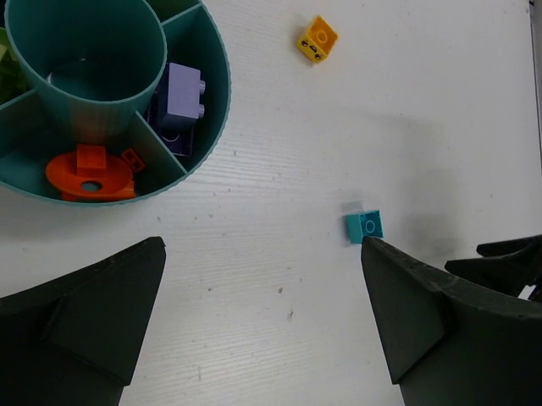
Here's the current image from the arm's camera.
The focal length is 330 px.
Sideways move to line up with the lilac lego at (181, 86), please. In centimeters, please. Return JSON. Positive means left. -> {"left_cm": 4.9}
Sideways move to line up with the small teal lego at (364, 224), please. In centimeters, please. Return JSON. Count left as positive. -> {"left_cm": -10.2}
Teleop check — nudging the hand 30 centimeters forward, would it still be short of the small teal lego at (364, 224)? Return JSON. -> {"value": false}
